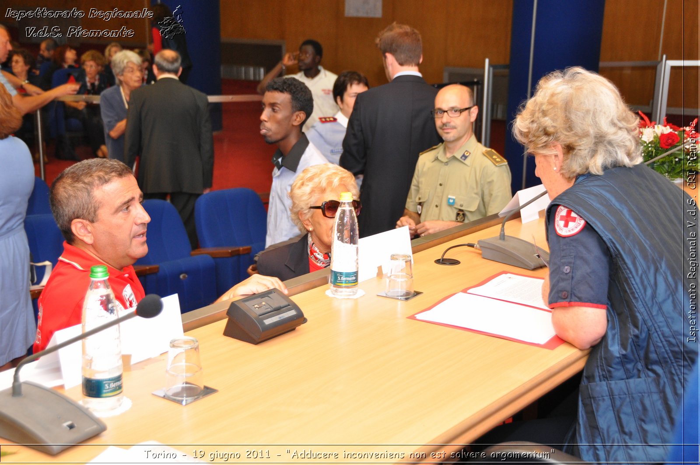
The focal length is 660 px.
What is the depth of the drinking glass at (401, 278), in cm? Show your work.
Edge pixels: (399, 253), (399, 298)
Actual size ≈ 15.4 cm
Apparent size = 298 - 253 = 45 px
Depth = focal length × actual size / apparent size = 660 × 15.4 / 45 = 225.9 cm
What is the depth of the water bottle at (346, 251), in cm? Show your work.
Edge pixels: (344, 191), (344, 297)
Actual size ≈ 35.7 cm
Apparent size = 297 - 191 = 106 px
Depth = focal length × actual size / apparent size = 660 × 35.7 / 106 = 222.3 cm
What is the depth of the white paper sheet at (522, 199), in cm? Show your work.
Edge pixels: (498, 215), (550, 200)
Actual size ≈ 25.3 cm
Apparent size = √((550 - 498)² + (215 - 200)²) = 54 px
Depth = focal length × actual size / apparent size = 660 × 25.3 / 54 = 309.2 cm
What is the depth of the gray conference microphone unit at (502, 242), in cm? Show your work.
Edge pixels: (540, 193), (540, 267)
Actual size ≈ 29.8 cm
Apparent size = 267 - 193 = 74 px
Depth = focal length × actual size / apparent size = 660 × 29.8 / 74 = 265.8 cm
